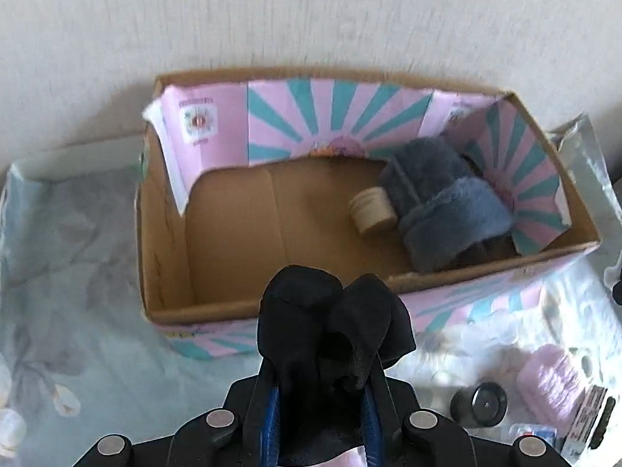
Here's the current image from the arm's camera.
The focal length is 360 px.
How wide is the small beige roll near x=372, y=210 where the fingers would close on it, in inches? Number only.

1.3

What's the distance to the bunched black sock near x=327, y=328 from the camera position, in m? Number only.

0.106

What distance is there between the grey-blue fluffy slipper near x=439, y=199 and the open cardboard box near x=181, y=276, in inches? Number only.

7.7

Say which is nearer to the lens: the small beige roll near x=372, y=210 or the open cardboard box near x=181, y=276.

open cardboard box

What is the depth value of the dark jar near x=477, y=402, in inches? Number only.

9.7

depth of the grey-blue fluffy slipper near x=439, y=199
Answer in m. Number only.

0.262

